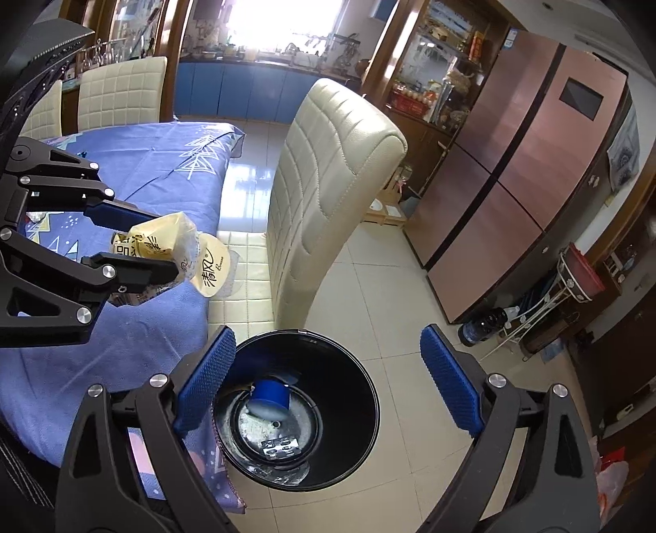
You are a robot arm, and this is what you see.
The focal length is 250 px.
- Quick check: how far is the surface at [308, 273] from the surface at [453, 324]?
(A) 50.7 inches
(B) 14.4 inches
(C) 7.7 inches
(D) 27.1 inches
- A
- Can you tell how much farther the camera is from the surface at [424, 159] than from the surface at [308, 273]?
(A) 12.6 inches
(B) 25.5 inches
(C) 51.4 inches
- C
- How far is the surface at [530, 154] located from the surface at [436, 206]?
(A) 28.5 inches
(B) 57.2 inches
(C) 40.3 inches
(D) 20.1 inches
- A
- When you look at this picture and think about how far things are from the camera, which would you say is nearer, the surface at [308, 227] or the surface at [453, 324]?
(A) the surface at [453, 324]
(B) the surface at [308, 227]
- B
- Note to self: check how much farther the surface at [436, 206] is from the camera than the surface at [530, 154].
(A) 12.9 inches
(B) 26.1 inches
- B
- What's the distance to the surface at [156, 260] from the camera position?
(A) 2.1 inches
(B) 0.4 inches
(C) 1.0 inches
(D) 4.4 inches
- D
